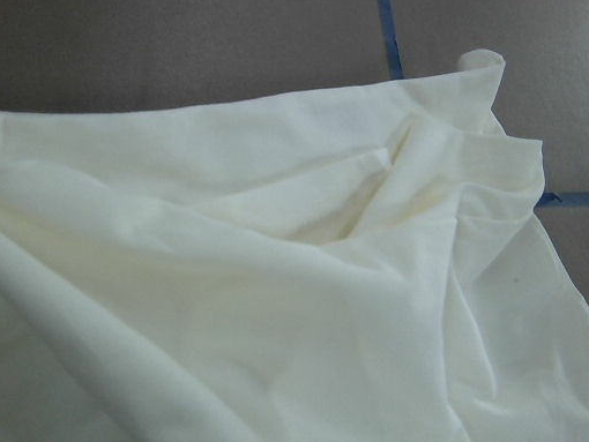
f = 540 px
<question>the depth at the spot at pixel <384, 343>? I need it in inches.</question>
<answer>9.4</answer>
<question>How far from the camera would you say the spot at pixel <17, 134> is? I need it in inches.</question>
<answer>6.9</answer>
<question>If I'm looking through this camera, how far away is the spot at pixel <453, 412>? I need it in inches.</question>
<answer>10.3</answer>
